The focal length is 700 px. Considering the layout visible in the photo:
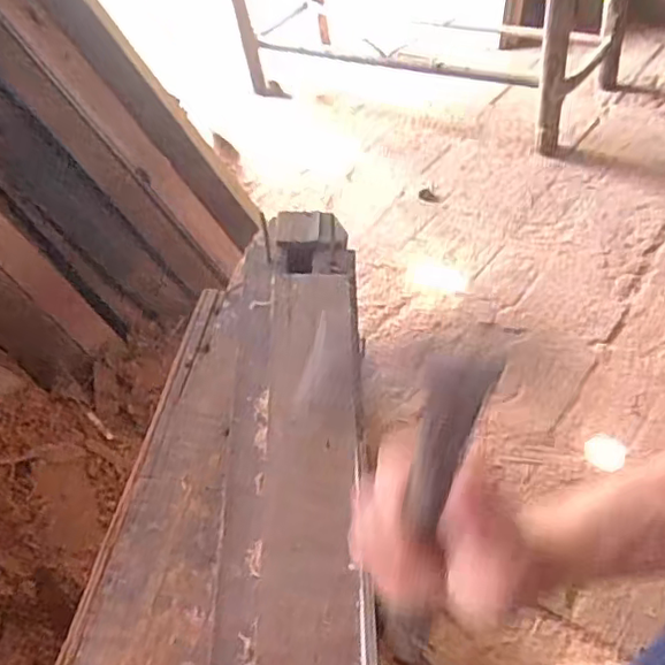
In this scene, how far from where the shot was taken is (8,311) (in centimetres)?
133.2

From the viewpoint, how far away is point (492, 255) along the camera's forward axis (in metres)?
1.844

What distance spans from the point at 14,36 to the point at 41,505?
85.2 cm

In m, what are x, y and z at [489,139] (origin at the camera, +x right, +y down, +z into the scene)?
(0.480, -0.588, 2.181)

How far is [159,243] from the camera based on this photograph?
1530 millimetres

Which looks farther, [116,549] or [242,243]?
[242,243]

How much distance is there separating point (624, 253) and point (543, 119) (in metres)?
0.528

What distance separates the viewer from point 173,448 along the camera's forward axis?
0.713m

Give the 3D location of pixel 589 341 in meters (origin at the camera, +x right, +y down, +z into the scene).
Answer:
(0.585, 0.021, 1.613)

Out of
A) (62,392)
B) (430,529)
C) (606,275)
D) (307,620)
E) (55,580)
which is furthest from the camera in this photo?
(606,275)

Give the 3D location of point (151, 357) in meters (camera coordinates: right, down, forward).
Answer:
(-0.392, 0.054, 1.502)

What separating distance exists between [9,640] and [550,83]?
76.00 inches

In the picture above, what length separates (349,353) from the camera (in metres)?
0.708

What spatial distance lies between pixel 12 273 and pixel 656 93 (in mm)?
1998

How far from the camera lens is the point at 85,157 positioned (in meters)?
1.424

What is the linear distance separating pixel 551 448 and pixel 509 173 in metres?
0.909

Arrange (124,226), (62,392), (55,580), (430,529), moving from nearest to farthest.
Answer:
(430,529)
(55,580)
(62,392)
(124,226)

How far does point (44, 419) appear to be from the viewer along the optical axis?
4.187 feet

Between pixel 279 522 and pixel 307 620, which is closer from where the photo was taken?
pixel 307 620

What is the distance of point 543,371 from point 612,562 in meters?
1.253

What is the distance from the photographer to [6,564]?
3.524 ft

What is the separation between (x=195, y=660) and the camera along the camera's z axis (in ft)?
1.861

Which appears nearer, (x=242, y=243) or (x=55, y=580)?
(x=55, y=580)
